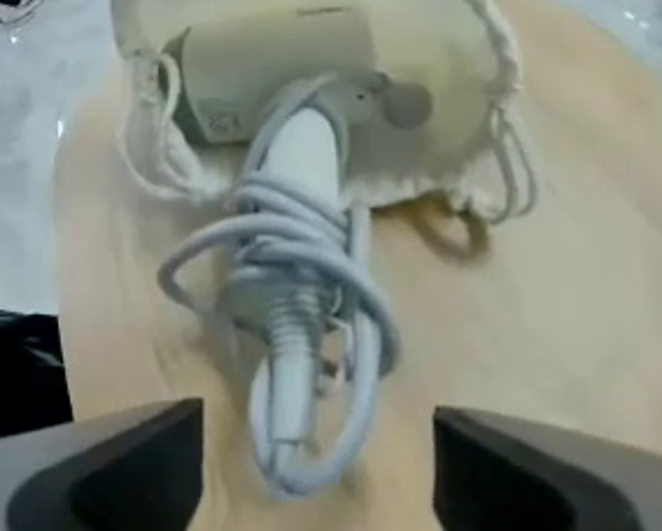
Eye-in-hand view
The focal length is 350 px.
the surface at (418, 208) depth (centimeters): 18.6
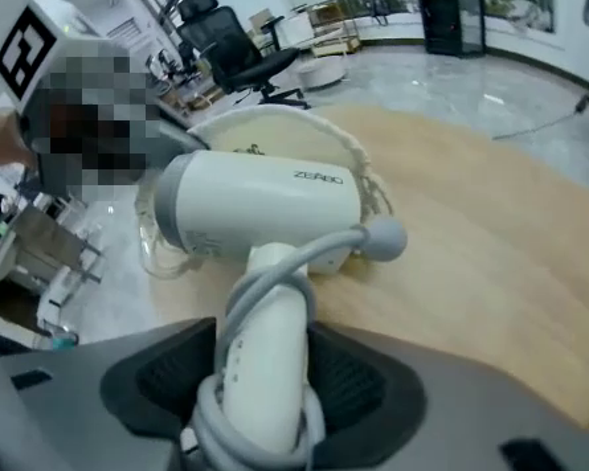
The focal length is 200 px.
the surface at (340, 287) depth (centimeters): 18.1
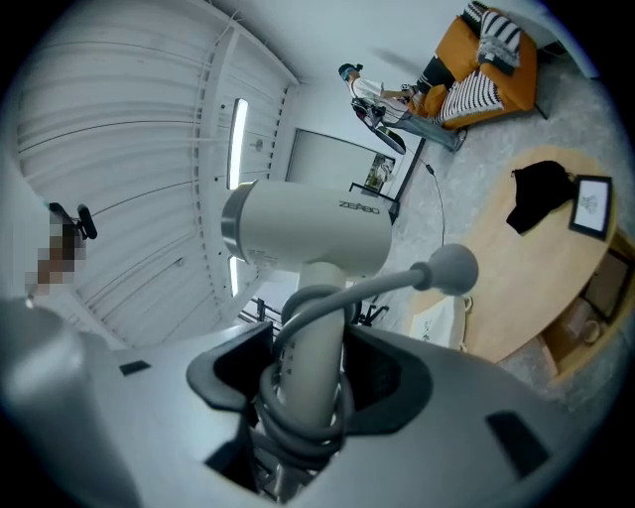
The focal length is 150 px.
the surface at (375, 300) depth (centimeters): 219.0
